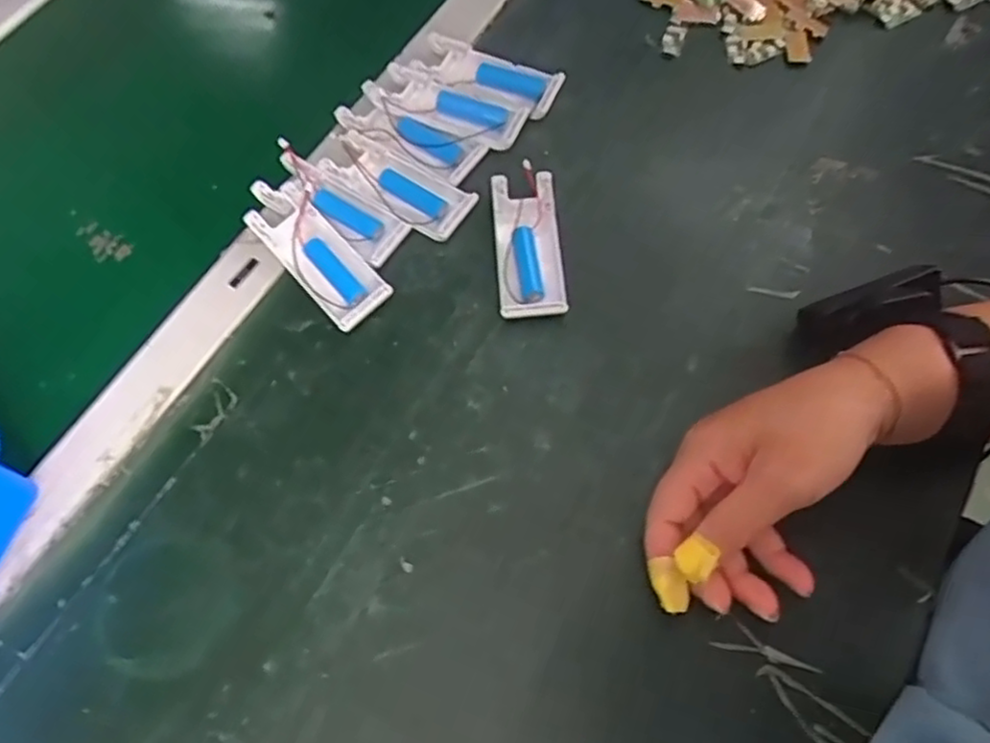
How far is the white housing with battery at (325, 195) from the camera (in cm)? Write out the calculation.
Edge pixels: (256, 179), (383, 264)
Physical size ≈ 9.9 cm
Size in pixels = √((383 - 256)² + (264 - 179)²) = 153 px
Focal length ≈ 690 px
Distance from the camera = focal length · physical size / size in pixels = 690 · 9.9 / 153 = 44.6 cm
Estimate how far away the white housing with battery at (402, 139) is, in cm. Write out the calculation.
Edge pixels: (334, 111), (474, 168)
Physical size ≈ 10.3 cm
Size in pixels = √((474 - 334)² + (168 - 111)²) = 151 px
Distance from the camera = focal length · physical size / size in pixels = 690 · 10.3 / 151 = 47.1 cm
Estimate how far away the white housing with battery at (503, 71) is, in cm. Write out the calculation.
Edge pixels: (428, 43), (562, 85)
Physical size ≈ 10.1 cm
Size in pixels = √((562 - 428)² + (85 - 43)²) = 140 px
Distance from the camera = focal length · physical size / size in pixels = 690 · 10.1 / 140 = 49.8 cm
